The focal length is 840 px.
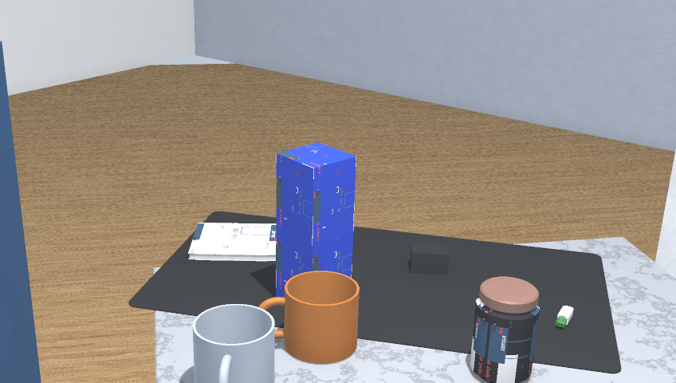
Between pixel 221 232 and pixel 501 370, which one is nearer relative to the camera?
pixel 501 370

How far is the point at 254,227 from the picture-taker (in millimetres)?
1360

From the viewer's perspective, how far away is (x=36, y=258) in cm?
275.2

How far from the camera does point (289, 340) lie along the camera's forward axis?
3.354 ft

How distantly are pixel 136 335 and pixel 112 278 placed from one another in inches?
14.64

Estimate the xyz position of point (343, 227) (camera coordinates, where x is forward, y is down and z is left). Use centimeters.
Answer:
(110.3, 4.8, -0.7)

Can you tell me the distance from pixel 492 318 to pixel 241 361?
0.29 meters

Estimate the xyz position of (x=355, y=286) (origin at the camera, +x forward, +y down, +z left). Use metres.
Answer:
(1.035, 0.117, -0.022)

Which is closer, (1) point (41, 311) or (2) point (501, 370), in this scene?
(2) point (501, 370)

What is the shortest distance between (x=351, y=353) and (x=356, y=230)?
377 mm

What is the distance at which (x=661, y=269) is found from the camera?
1.29 m

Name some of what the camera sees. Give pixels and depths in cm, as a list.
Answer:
- book (233, 242): 130.3 cm
- box (314, 211): 105.7 cm
- jar (505, 330): 94.8 cm
- mug (317, 322): 99.1 cm

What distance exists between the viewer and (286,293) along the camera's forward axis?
39.74 inches

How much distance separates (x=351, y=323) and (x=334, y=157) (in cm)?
21.2

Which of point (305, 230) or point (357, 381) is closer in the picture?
point (357, 381)

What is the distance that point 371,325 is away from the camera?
3.603ft

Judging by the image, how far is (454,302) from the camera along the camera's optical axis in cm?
116.4

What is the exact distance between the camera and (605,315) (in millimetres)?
1143
